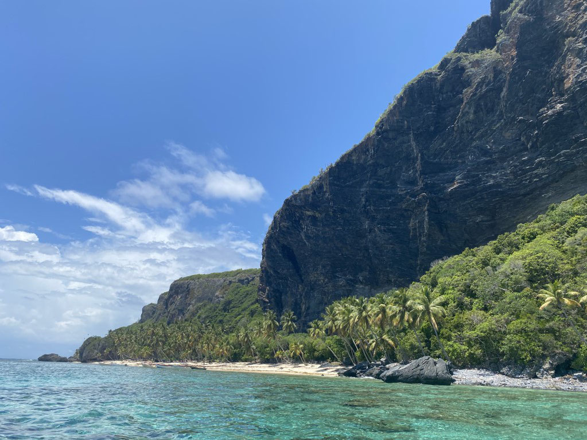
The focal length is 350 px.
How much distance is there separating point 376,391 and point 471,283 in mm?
37990

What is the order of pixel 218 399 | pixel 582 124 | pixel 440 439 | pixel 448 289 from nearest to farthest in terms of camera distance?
1. pixel 440 439
2. pixel 218 399
3. pixel 448 289
4. pixel 582 124

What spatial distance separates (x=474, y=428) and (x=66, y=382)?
51.5 metres

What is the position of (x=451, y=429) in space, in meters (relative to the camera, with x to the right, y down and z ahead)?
(7.44, 9.90, 16.58)

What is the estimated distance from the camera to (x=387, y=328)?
217ft

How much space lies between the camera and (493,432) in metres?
16.0

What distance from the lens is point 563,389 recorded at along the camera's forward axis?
3269cm

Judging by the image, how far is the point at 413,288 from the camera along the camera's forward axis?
79.2 meters

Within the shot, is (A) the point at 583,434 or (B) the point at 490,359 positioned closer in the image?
(A) the point at 583,434

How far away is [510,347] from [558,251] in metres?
21.3

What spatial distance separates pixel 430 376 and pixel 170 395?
2823cm

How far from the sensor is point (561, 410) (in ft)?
69.3

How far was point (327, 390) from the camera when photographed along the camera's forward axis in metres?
34.7

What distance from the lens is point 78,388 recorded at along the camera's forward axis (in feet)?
126

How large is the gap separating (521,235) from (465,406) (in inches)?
2408

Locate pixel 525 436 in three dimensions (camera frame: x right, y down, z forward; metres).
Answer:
(9.94, 9.30, 15.07)

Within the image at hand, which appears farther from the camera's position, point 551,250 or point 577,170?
point 577,170

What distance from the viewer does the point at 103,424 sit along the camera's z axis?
1777 cm

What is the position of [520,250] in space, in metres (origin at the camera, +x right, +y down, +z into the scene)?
(39.89, 5.44, 61.72)

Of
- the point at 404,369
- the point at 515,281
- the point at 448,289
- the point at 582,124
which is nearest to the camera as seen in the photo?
the point at 404,369

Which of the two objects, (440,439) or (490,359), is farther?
(490,359)

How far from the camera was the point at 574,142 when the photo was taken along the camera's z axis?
78.9 metres

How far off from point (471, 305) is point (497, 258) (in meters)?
14.8
